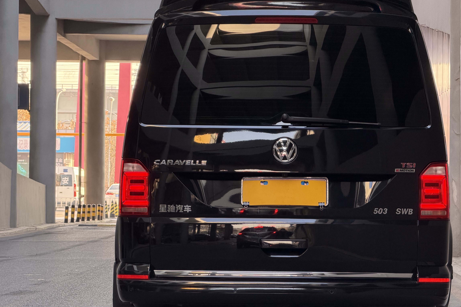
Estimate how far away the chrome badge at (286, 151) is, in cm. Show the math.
Edges: (284, 137), (284, 163)
Real size ≈ 13.4 cm
Size in the image = 163 - 137 = 26 px
Focal length ≈ 1660 px
Depth = focal length · real size / size in the image = 1660 · 13.4 / 26 = 855.5 cm
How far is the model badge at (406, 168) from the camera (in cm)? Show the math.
Edges: (394, 169), (415, 169)
Real size ≈ 10.8 cm
Size in the image = 415 - 394 = 21 px
Depth = focal length · real size / size in the image = 1660 · 10.8 / 21 = 853.7 cm
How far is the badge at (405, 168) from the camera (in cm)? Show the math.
Edges: (394, 168), (415, 168)
Real size ≈ 10.8 cm
Size in the image = 415 - 394 = 21 px
Depth = focal length · real size / size in the image = 1660 · 10.8 / 21 = 853.7 cm
